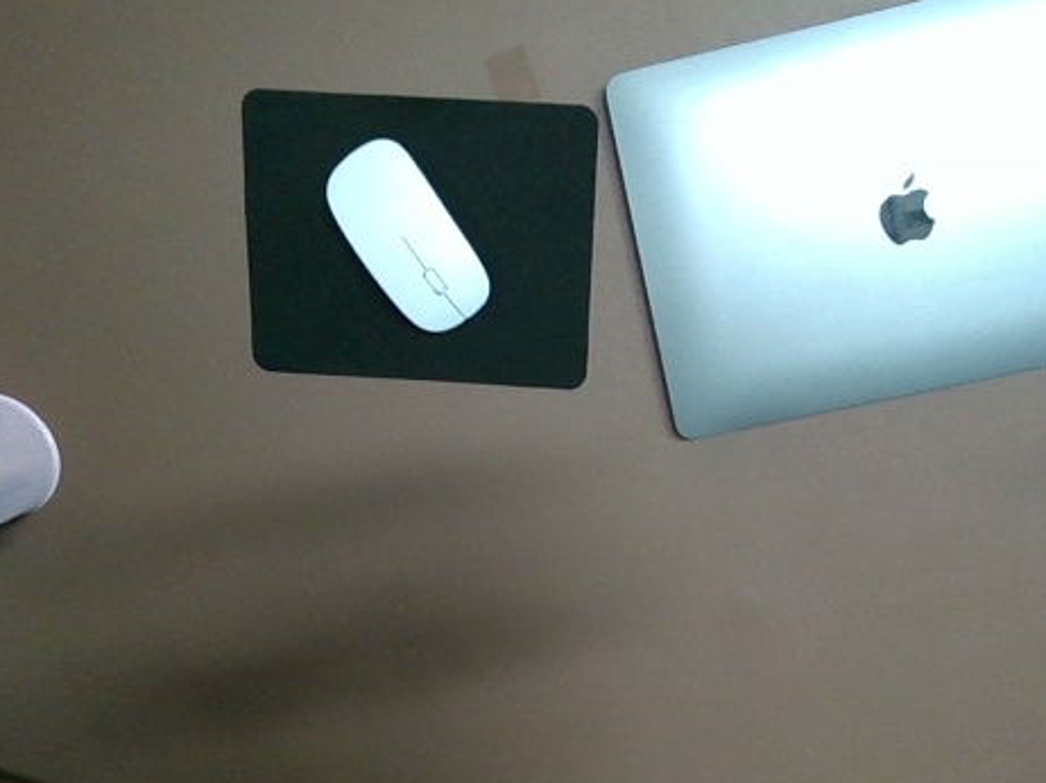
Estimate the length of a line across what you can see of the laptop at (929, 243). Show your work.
Physical span ≈ 21.0 cm
Edge pixels: (881, 12), (958, 382)
Span in pixels = √((958 - 881)² + (382 - 12)²) = 378 px
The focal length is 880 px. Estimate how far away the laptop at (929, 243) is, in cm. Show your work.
Distance = focal length · physical span / span in pixels = 880 · 21.0 / 378 = 48.9 cm
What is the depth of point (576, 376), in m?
0.53
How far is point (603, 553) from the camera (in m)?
0.56
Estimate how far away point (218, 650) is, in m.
0.59
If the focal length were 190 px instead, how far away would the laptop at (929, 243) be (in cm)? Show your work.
Distance = focal length · physical span / span in pixels = 190 · 21.0 / 378 = 10.6 cm
